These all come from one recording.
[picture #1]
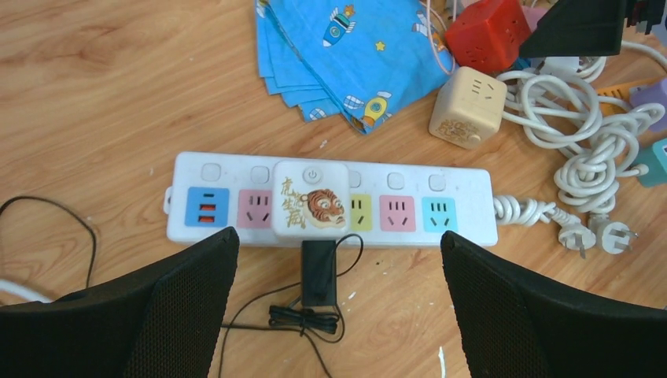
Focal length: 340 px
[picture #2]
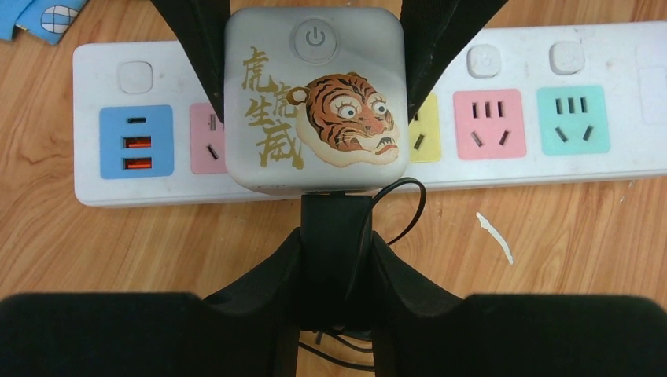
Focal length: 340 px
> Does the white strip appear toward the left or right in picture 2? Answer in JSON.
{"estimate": "right"}
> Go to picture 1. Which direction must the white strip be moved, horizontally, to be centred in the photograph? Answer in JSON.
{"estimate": "right"}
